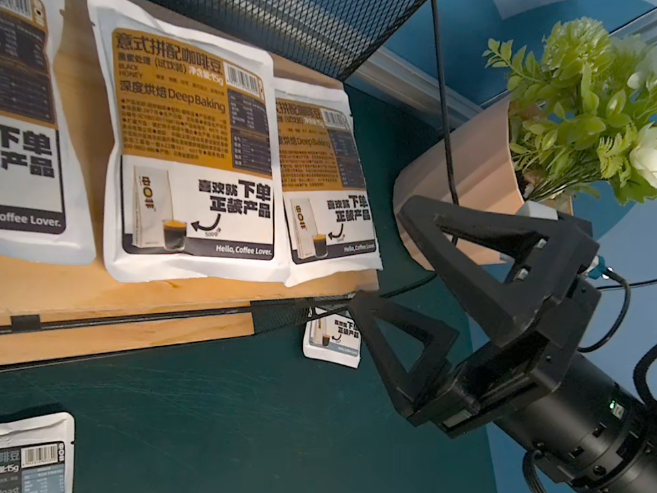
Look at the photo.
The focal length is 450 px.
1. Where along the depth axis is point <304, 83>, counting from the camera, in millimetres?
~312 mm
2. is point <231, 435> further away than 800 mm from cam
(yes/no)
no
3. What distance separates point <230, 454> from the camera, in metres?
~0.387 m
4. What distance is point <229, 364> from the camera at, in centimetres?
~41.0 cm
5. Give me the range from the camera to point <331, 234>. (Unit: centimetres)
~28.7 cm
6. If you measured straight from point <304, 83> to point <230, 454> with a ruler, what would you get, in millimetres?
~292 mm
